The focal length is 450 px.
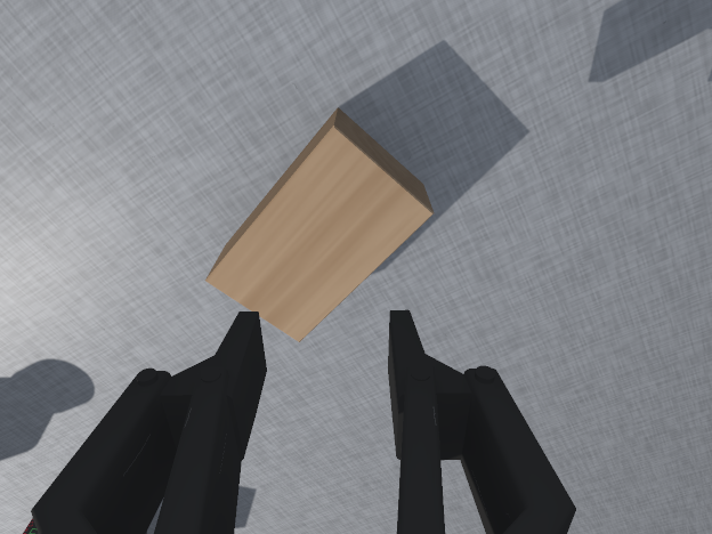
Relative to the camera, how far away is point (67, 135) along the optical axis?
0.207 m

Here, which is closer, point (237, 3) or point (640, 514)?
point (237, 3)

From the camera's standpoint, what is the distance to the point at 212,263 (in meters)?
0.241

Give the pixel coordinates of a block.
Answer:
[321, 228]

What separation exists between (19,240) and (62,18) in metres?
0.116

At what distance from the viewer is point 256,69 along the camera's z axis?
0.192 meters

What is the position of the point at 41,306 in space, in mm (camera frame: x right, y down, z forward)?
(-181, 23, 256)

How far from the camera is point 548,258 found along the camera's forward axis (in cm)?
23.8

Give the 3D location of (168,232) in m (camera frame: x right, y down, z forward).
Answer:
(-0.098, -0.018, 0.232)

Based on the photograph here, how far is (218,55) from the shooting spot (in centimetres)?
19.0

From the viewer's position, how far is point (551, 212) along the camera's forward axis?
225 millimetres

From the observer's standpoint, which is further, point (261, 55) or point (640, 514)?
point (640, 514)

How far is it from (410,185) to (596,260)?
11.9 cm

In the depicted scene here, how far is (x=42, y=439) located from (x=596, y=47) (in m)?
0.406

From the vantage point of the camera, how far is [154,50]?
18.9 centimetres

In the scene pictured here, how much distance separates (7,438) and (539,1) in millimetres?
414

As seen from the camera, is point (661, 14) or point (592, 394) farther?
point (592, 394)

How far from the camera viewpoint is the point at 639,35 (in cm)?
18.5
